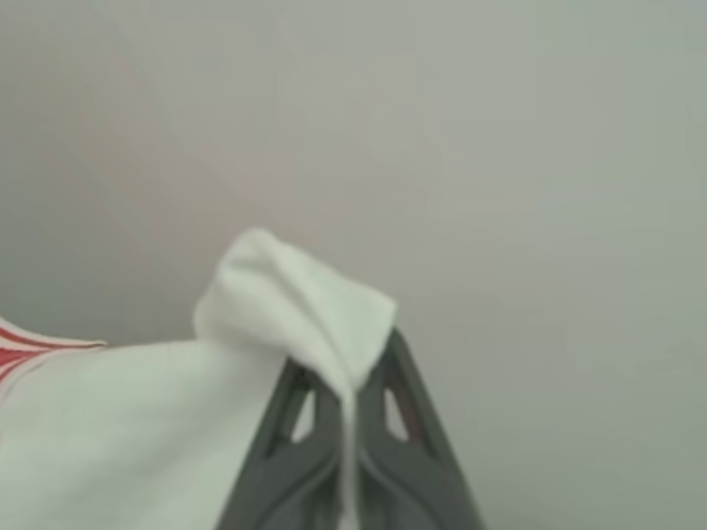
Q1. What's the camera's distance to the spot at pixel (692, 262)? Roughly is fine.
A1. about 14 inches

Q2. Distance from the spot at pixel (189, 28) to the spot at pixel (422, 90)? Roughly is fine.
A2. about 5 inches

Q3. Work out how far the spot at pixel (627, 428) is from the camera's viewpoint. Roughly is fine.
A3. about 16 inches

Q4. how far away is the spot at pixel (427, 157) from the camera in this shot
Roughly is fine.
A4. about 14 inches

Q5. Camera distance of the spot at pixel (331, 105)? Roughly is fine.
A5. about 14 inches

